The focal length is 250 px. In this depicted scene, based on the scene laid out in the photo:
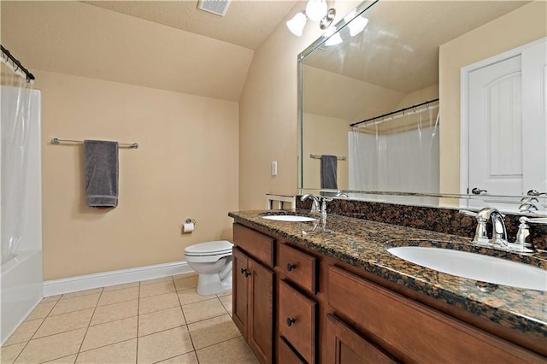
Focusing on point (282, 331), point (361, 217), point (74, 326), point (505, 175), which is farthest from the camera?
point (74, 326)

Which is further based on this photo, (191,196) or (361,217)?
(191,196)

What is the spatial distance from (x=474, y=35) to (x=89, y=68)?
2.80 meters

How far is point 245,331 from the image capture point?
138cm

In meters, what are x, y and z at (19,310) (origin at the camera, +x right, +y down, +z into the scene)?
(-1.82, 0.92, 1.78)

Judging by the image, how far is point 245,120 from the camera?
9.18ft

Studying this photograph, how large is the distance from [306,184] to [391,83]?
86 cm

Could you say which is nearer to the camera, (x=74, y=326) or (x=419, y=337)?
(x=419, y=337)

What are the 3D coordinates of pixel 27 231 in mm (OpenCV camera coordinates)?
(-2064, 420, 2088)

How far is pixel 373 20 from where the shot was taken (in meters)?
1.33

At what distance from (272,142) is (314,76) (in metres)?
0.67

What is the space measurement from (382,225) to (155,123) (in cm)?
242

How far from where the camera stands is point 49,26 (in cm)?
193

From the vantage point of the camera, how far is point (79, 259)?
2328 millimetres

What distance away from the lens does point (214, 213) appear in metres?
2.92

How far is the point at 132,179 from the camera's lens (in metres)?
2.53

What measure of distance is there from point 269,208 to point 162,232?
1256 mm

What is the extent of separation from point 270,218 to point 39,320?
1890mm

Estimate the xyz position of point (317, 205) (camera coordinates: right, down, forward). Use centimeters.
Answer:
(28, 15, 156)

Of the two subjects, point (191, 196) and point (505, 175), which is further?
point (191, 196)

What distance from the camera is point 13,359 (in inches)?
55.4

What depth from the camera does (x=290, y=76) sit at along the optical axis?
196 cm

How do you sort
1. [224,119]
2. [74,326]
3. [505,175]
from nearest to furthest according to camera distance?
[505,175], [74,326], [224,119]
